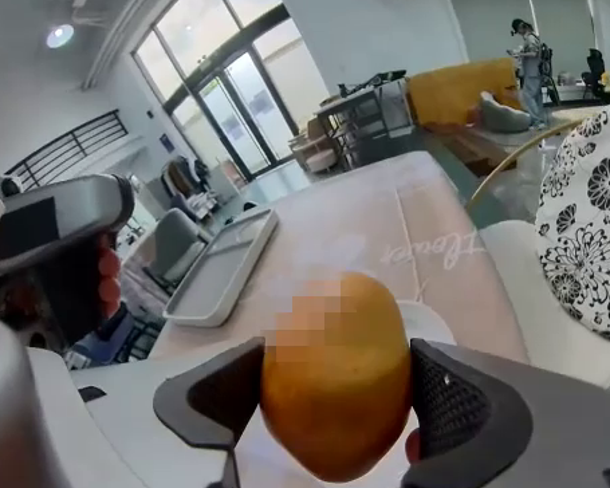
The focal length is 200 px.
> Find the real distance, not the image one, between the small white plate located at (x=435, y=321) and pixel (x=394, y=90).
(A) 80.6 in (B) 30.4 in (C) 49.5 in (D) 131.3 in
D
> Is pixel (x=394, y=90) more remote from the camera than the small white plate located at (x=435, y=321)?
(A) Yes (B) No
A
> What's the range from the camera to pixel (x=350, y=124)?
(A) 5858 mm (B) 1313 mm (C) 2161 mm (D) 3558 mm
C
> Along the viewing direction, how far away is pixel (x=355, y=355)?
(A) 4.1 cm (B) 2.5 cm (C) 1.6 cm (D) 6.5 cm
D
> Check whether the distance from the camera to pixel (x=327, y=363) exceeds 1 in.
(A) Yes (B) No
A
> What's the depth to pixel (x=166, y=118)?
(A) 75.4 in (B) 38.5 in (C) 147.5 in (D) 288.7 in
C
